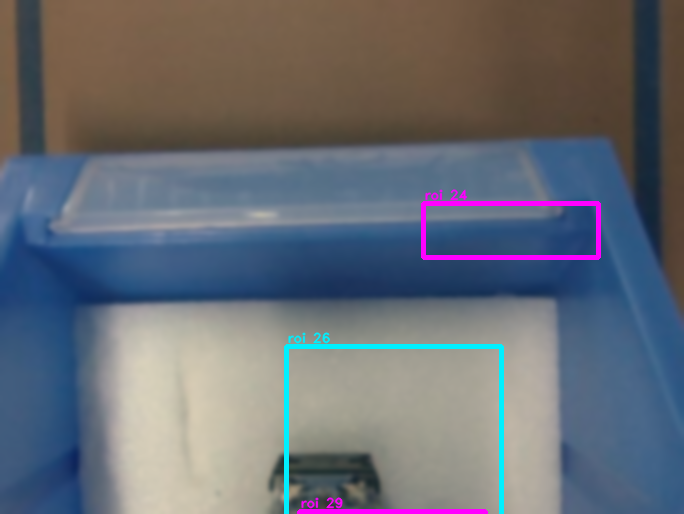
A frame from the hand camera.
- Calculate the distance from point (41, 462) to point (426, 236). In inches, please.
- About 5.7in
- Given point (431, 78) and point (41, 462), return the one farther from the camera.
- Point (431, 78)
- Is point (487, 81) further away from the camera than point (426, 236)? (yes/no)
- Yes
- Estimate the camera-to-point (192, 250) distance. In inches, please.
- About 10.2in
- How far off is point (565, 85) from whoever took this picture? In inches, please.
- About 12.7in
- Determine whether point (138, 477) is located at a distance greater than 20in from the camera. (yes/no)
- No
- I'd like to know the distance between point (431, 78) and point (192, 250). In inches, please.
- About 4.9in
